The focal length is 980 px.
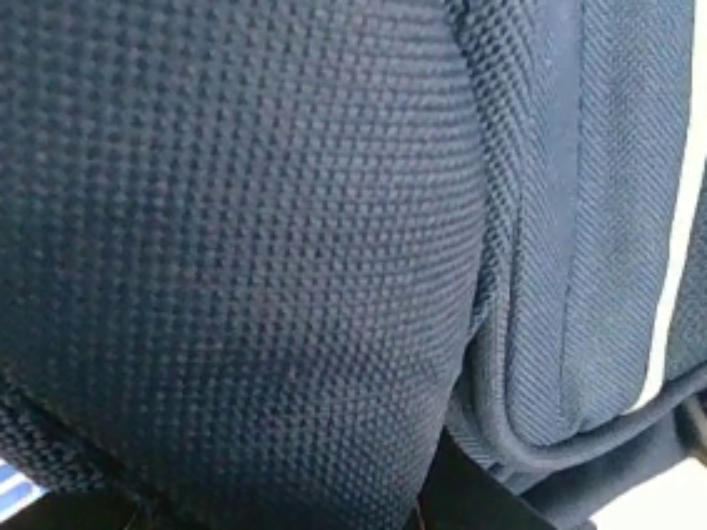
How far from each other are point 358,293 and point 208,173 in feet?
0.06

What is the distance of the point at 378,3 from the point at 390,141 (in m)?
0.01

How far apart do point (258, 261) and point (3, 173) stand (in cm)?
2.1

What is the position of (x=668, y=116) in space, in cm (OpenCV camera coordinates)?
(5.0, -2.3, 15.5)

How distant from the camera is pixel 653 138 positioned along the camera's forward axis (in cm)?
15.5

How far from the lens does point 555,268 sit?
0.15 metres

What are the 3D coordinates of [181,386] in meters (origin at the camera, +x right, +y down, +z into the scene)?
(-0.015, 0.010, 0.084)

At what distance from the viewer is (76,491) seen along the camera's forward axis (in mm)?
96

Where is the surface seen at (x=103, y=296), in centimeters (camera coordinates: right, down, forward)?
(-2.0, 0.3, 7.9)

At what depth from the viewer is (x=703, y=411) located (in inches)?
10.87

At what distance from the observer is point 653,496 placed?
397 mm

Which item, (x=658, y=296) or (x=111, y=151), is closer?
(x=111, y=151)

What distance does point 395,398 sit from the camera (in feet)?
0.31

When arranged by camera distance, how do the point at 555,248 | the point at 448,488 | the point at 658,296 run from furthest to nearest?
the point at 658,296 > the point at 555,248 > the point at 448,488

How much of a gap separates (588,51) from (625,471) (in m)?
0.16

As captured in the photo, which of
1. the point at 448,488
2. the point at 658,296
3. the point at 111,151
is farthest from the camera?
the point at 658,296

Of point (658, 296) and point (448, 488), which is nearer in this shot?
point (448, 488)

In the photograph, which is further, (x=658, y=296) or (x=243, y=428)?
(x=658, y=296)

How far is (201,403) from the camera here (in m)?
0.09

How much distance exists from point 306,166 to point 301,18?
0.038ft

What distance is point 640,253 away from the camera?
0.17 metres

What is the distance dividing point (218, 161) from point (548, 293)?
0.09 m

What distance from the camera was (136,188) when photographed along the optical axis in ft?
0.25
